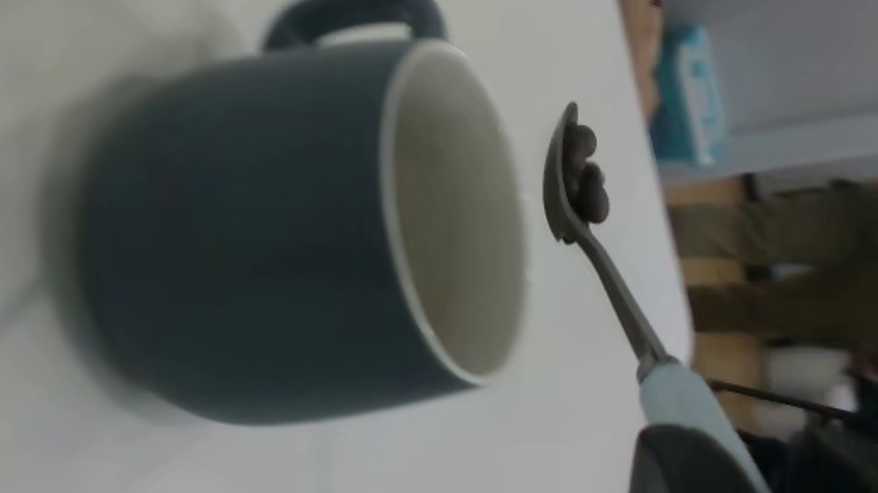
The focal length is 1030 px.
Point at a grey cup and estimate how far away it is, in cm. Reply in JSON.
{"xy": [251, 238], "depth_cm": 22.6}
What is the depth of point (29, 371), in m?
0.245
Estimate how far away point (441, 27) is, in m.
0.284
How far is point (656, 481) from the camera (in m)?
0.116
